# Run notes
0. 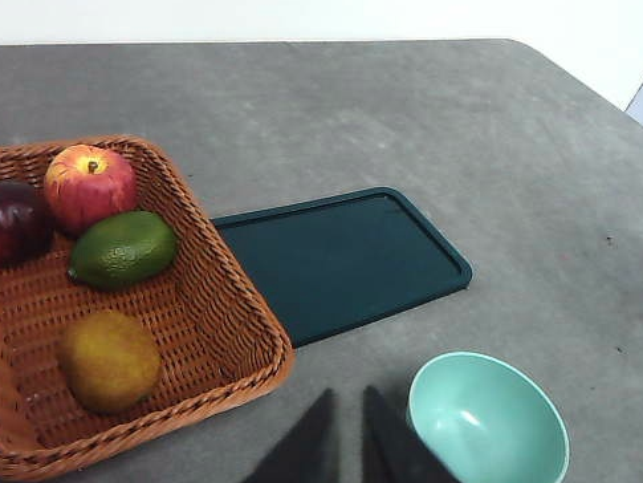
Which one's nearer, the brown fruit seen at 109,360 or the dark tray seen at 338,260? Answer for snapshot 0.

The brown fruit.

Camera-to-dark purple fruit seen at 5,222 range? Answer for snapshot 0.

Approx. 45.2 cm.

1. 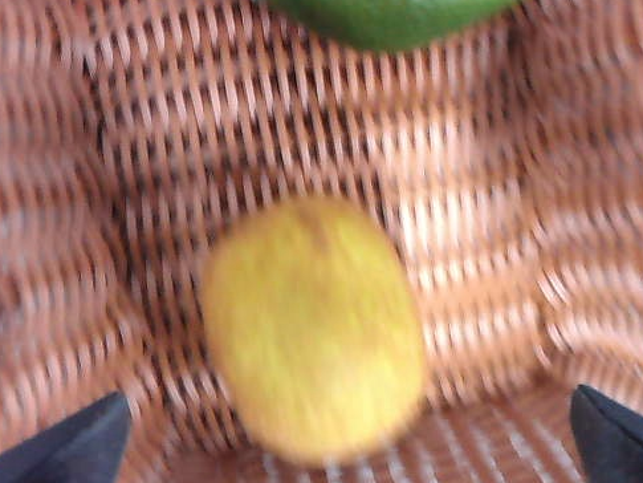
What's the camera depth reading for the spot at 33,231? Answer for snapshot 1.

Approx. 15.9 cm.

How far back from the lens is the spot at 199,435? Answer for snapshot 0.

Approx. 42.3 cm.

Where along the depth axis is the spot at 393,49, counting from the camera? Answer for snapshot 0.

Approx. 103.4 cm.

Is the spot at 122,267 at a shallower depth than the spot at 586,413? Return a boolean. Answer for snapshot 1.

False

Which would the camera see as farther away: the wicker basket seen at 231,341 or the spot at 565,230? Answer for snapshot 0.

The spot at 565,230.

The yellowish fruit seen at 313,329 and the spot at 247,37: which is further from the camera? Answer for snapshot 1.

The spot at 247,37.

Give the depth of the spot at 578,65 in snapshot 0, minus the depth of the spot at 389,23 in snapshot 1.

132.2 cm.

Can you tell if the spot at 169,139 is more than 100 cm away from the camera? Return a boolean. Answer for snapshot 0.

False

